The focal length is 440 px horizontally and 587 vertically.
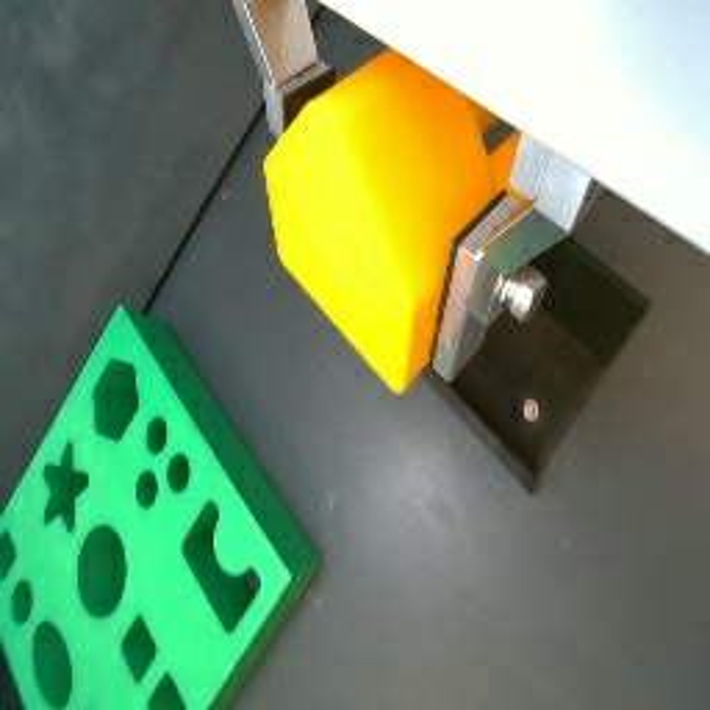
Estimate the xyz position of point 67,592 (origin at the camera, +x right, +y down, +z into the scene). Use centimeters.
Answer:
(-22.6, 14.2, 34.8)

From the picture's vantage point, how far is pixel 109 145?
36.9 cm

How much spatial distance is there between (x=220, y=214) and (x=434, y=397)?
0.24 m

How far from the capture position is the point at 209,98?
1.250 feet

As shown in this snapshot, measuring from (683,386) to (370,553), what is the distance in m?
0.22

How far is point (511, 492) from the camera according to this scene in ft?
0.95

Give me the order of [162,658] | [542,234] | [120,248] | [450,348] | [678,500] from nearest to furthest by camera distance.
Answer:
[542,234]
[450,348]
[678,500]
[162,658]
[120,248]

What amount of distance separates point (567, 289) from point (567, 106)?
9.17 inches

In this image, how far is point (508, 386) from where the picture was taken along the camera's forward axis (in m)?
0.29

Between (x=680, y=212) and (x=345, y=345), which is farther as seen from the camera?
(x=345, y=345)

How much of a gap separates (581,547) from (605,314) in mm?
110

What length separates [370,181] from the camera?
110 mm

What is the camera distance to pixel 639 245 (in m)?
0.28

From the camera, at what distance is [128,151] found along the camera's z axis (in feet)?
1.23

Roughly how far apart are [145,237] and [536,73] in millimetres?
397

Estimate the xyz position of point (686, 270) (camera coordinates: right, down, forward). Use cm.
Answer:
(21.3, -4.1, 26.9)

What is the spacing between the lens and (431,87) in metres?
0.12

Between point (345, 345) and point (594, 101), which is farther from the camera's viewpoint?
point (345, 345)

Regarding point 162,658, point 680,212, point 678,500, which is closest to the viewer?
point 680,212

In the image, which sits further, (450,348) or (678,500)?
(678,500)

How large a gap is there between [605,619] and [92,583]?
380 millimetres

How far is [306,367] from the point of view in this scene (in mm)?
354

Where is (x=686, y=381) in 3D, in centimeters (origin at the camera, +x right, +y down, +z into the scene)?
(20.7, 1.1, 26.2)
